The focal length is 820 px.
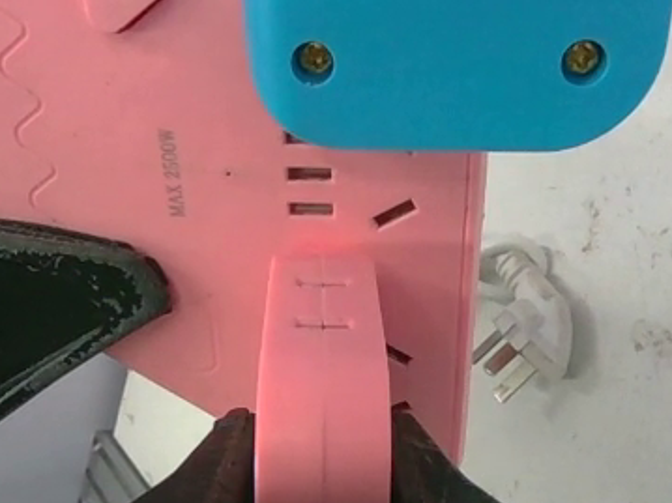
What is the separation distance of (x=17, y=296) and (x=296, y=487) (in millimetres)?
73

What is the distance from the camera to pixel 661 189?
0.920ft

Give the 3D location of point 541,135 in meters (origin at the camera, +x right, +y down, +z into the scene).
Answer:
(0.028, -0.016, 0.114)

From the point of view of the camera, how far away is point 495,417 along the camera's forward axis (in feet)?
1.05

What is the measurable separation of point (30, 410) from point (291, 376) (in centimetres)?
61.3

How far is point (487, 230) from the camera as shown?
347 mm

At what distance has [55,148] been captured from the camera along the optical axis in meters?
0.14

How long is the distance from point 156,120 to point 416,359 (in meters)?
0.06

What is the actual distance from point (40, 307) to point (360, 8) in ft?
0.26

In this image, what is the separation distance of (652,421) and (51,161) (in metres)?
0.21

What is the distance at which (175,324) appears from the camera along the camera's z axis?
15.4 cm

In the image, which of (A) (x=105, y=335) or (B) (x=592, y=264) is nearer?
(A) (x=105, y=335)

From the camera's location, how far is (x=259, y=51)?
0.12 meters

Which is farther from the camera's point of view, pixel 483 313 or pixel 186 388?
pixel 483 313

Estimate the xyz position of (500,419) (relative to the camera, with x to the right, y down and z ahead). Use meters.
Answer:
(0.065, 0.067, 0.319)

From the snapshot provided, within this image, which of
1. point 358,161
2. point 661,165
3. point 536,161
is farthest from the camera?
point 536,161

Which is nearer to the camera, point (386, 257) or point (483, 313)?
point (386, 257)

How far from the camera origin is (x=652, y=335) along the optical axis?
271mm

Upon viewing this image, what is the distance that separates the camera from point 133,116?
0.14 meters

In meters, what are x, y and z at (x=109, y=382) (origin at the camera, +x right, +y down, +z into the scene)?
(-0.192, 0.112, 0.683)

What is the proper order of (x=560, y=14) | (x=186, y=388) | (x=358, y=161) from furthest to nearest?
(x=186, y=388) → (x=358, y=161) → (x=560, y=14)

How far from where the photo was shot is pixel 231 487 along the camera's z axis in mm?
101
